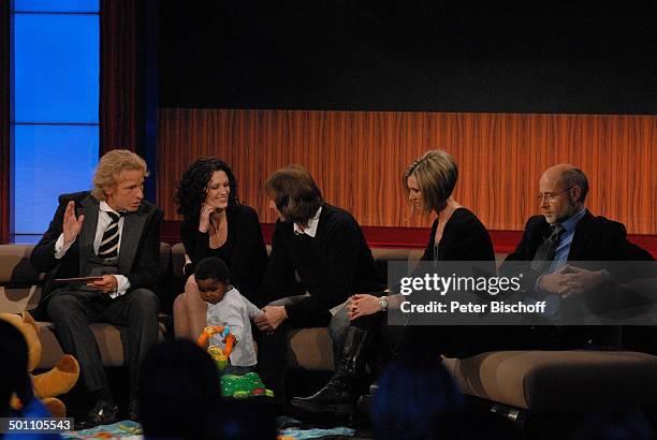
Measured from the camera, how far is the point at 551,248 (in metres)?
7.86

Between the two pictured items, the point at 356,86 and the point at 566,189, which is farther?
the point at 356,86

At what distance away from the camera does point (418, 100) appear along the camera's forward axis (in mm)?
14562

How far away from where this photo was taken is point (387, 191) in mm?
14461

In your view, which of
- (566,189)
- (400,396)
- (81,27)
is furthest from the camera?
(81,27)

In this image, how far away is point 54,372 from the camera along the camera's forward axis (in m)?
7.57

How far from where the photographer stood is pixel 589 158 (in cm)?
1430

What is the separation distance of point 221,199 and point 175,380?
6.56 m

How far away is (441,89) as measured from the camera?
1456 cm

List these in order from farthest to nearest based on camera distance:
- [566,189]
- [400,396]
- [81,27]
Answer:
[81,27]
[566,189]
[400,396]

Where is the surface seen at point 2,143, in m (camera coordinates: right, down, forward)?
(-1.95, -0.46, 12.74)

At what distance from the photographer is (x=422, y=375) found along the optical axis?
2.83 m

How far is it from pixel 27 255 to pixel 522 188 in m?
5.80

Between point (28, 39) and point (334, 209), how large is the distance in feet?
15.5

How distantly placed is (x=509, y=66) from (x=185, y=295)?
6.49 m

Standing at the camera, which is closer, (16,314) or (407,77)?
(16,314)

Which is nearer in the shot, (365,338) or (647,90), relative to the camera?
(365,338)

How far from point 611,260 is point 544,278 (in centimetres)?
24

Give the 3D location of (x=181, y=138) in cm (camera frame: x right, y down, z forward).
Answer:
(-99, -55, 1441)

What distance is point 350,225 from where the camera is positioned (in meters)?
8.47

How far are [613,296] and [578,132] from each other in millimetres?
6954

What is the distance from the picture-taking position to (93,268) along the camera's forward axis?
343 inches

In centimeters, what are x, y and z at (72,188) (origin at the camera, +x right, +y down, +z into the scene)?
(-158, -20, 1313)
